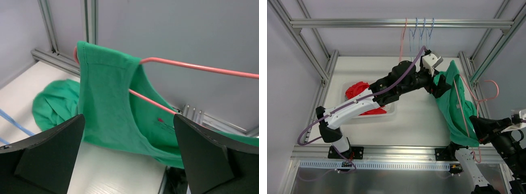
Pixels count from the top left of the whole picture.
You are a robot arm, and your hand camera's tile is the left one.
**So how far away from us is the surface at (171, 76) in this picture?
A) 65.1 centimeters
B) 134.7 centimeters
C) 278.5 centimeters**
A

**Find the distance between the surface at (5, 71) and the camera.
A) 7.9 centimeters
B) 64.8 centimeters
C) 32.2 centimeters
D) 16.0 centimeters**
B

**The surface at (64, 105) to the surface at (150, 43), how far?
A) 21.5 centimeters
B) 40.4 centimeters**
B

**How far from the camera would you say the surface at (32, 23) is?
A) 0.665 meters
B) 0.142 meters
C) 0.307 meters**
A

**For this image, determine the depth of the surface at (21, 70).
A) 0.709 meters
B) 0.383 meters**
A

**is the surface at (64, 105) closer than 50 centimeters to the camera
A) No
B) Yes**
A

